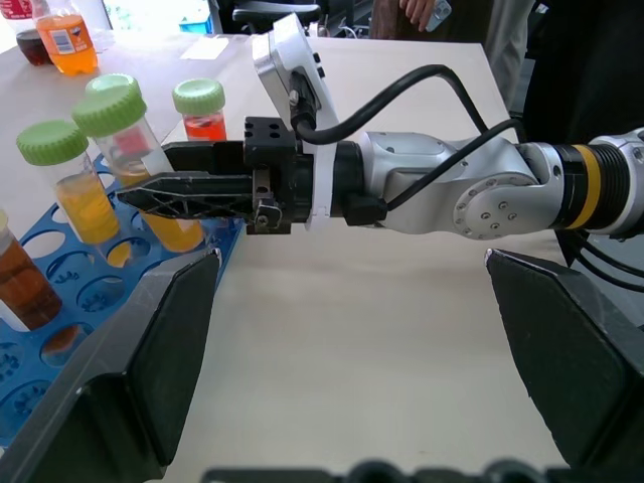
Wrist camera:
lens-to-point at (255, 263) distance ... 12 inches
the point at (161, 44) camera range ... 28 inches
the point at (73, 198) camera depth ... 9 inches
closer to camera (the point at (308, 287) vs the point at (567, 348)) ... The point at (567, 348)
straight-line distance the point at (308, 287) to the point at (126, 349) ... 9 inches
